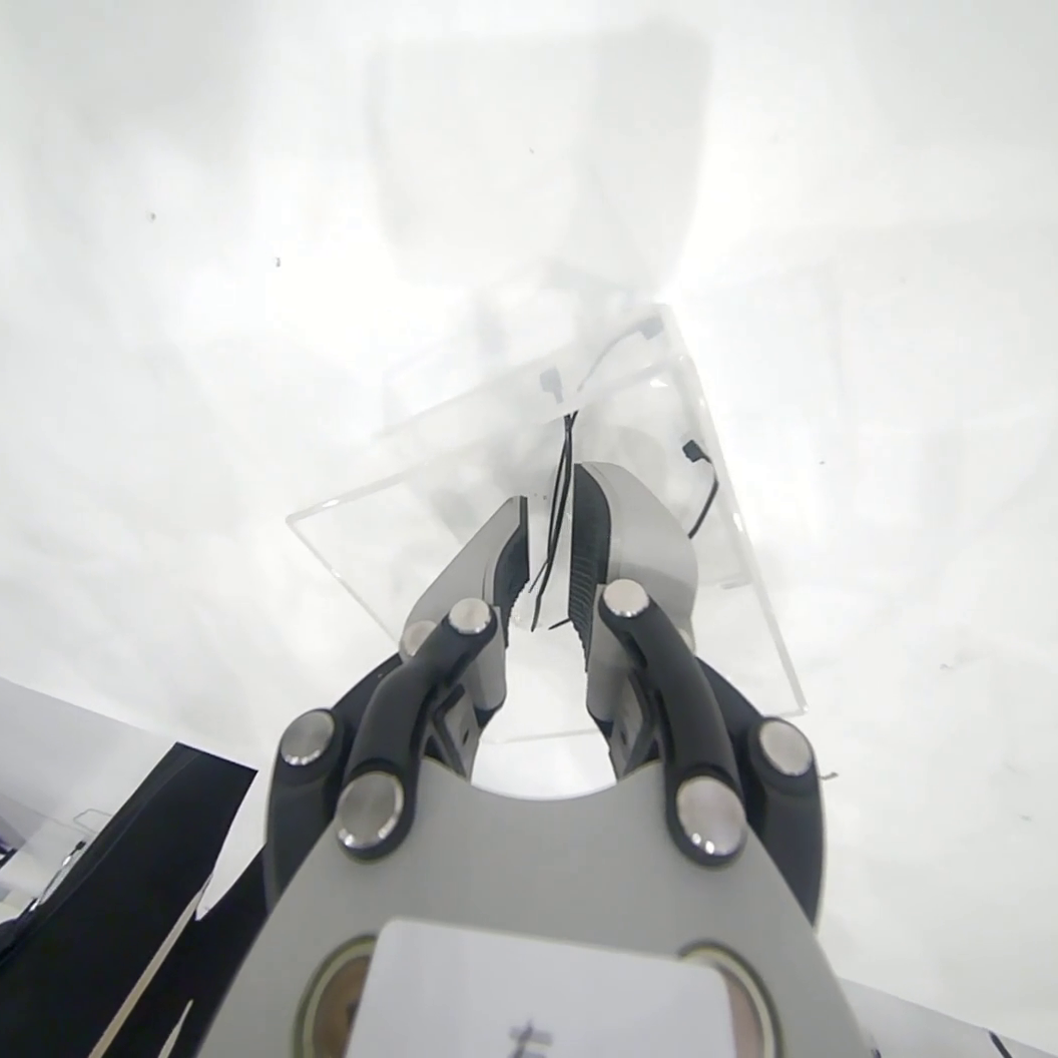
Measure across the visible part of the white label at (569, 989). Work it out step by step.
True size ≈ 3.8 cm
Endpoints: (364, 989), (729, 989)
Apparent size = 729 - 364 = 365 px
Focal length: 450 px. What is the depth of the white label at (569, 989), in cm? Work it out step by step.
Depth = focal length × true size / apparent size = 450 × 3.8 / 365 = 4.7 cm
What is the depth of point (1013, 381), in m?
0.099
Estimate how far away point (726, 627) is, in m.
0.152
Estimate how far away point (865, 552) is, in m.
0.128
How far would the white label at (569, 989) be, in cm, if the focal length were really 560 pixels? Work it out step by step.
Depth = focal length × true size / apparent size = 560 × 3.8 / 365 = 5.8 cm
